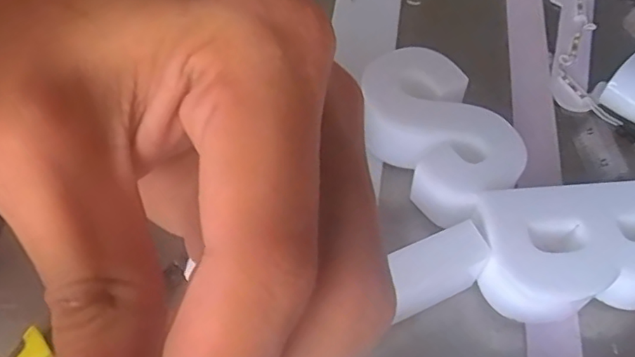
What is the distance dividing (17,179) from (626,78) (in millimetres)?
352

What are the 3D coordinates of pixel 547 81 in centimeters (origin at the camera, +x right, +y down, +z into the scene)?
(16.5, -7.0, 38.6)

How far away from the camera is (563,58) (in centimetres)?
39.2

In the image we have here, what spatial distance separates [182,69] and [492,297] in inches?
9.23

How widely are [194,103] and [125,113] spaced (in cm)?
2.0

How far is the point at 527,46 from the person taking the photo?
406 millimetres

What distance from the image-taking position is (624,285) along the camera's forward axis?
271 mm

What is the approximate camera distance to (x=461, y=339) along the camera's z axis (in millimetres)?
295

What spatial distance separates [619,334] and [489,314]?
70mm

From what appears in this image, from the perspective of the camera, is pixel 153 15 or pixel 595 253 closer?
pixel 153 15

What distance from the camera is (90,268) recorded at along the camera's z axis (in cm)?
10.1

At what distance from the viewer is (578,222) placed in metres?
0.276

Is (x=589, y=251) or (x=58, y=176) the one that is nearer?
(x=58, y=176)

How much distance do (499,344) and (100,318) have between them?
243mm

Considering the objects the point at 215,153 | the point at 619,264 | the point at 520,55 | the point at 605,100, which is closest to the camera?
the point at 215,153

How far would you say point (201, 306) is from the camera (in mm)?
82

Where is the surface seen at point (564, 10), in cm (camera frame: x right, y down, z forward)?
(19.8, -13.4, 42.8)

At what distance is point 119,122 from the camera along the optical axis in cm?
10.9

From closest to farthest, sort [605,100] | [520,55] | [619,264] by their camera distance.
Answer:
1. [619,264]
2. [605,100]
3. [520,55]

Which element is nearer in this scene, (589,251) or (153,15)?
(153,15)

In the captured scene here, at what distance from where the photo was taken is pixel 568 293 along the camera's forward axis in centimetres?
25.8

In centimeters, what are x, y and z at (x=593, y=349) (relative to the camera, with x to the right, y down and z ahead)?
(14.6, 9.1, 28.5)
